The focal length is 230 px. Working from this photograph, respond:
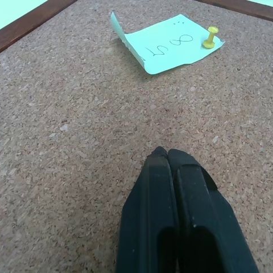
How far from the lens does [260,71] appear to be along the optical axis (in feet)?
0.449

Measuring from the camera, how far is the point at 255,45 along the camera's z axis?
15.2 cm

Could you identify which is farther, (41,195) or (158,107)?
(158,107)

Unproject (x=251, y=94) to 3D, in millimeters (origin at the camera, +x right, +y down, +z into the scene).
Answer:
(67, -25, 127)

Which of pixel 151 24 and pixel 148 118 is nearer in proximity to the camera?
pixel 148 118

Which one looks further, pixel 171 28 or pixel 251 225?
pixel 171 28

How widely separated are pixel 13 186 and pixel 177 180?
0.073m

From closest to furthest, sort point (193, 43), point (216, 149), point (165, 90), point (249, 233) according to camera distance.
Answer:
point (249, 233) < point (216, 149) < point (165, 90) < point (193, 43)

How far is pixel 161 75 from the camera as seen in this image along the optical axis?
13.7 cm

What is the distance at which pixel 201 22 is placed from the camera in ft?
0.556

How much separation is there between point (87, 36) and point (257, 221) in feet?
0.504

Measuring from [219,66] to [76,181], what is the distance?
0.111 m

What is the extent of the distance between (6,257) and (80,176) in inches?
1.56

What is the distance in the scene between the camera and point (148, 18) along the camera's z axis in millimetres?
174

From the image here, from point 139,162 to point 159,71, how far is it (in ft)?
0.202

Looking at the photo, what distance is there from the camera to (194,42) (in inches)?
6.05

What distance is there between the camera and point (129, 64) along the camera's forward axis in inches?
5.62

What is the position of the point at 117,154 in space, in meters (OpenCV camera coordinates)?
(-0.009, 0.009, 0.107)

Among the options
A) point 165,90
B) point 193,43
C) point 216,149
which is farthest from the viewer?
point 193,43

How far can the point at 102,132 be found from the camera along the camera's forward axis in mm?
114

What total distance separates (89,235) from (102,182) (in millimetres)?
22

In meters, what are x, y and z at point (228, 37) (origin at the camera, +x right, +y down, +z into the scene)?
(0.067, -0.072, 0.158)

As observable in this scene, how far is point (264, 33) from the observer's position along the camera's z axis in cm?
16.0
